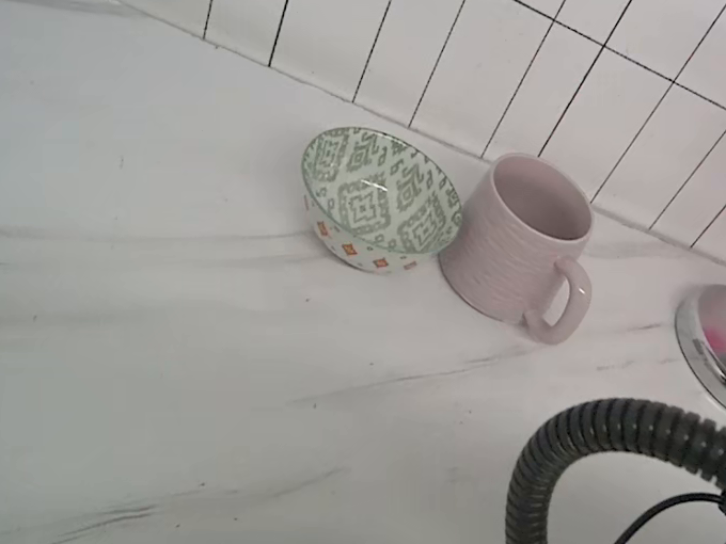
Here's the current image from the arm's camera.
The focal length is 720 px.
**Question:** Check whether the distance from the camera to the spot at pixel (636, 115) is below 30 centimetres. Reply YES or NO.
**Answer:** NO

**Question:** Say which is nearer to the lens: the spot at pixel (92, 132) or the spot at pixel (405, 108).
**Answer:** spot at pixel (92, 132)

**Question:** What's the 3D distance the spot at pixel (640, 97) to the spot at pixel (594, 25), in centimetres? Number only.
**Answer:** 8.1

